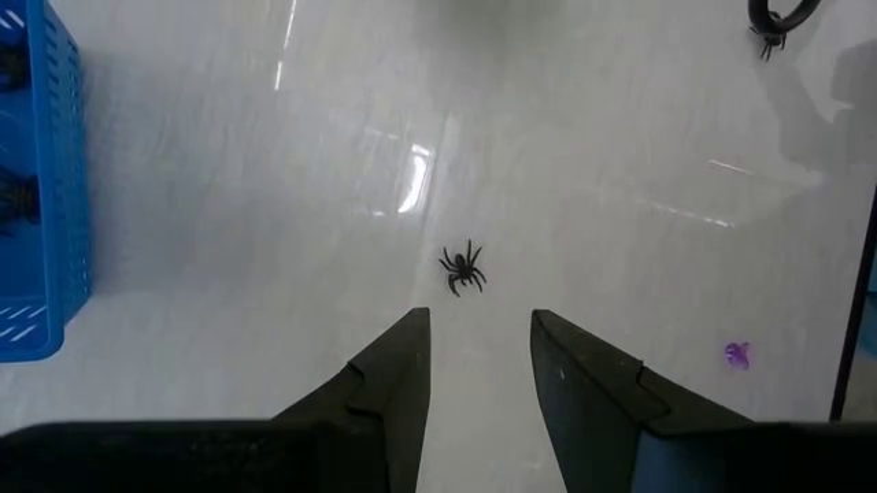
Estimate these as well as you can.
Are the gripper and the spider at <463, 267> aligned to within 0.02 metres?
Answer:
Nope.
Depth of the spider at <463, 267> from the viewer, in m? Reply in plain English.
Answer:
As far as I can tell, the spider at <463, 267> is 0.274 metres from the camera.
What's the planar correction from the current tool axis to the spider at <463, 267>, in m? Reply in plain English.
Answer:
The sideways and vertical offset from the gripper's axis to the spider at <463, 267> is 0.003 metres to the right and 0.048 metres down.
